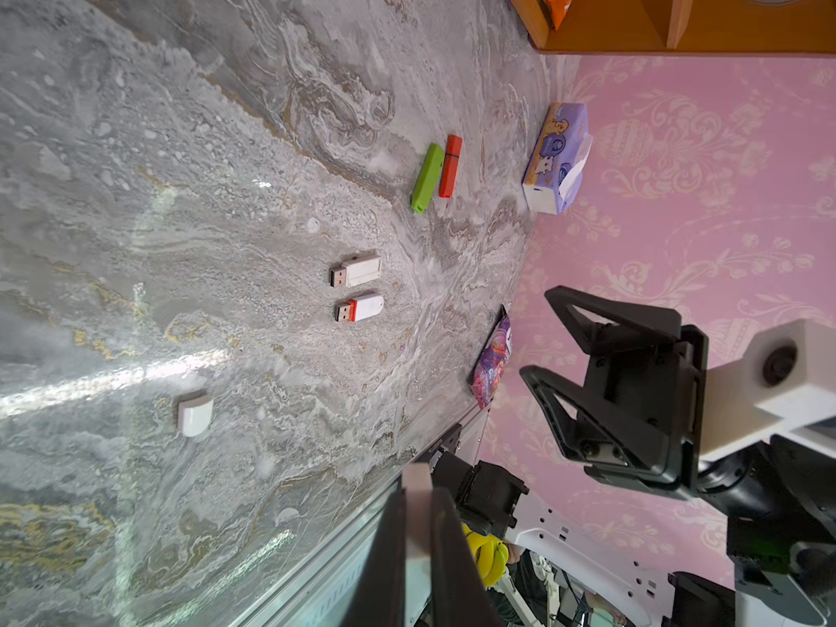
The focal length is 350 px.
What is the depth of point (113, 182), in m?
0.142
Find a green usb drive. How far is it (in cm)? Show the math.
Pixel: (428, 177)
Endpoints: (416, 211), (439, 146)
Size in the image = sqrt((439 - 416)^2 + (211 - 146)^2) = 69 px
Physical size ≈ 6.0 cm
Depth = focal length * physical size / size in the image = 350 * 6.0 / 69 = 30.4 cm
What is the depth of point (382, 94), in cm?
25.2
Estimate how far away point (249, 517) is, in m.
0.268
